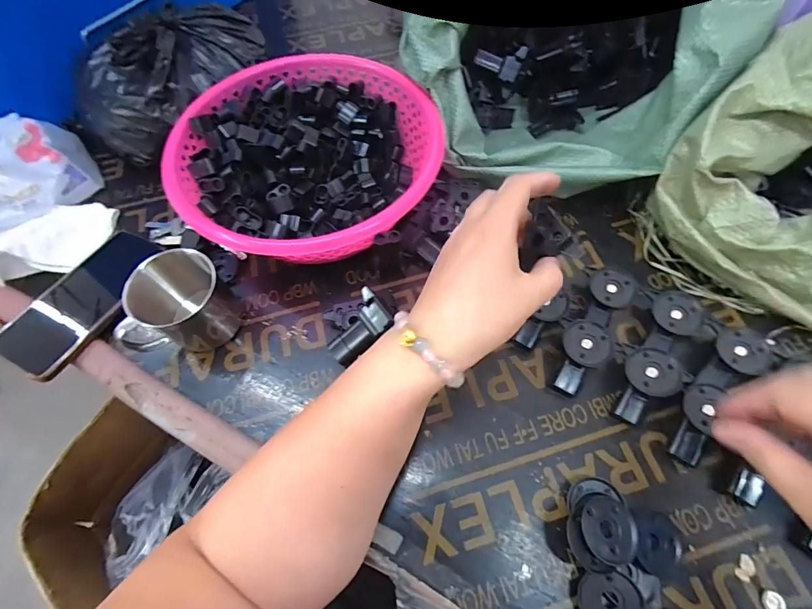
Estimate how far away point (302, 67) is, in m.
0.37
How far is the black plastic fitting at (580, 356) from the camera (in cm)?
35.5
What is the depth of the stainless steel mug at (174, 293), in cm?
36.2
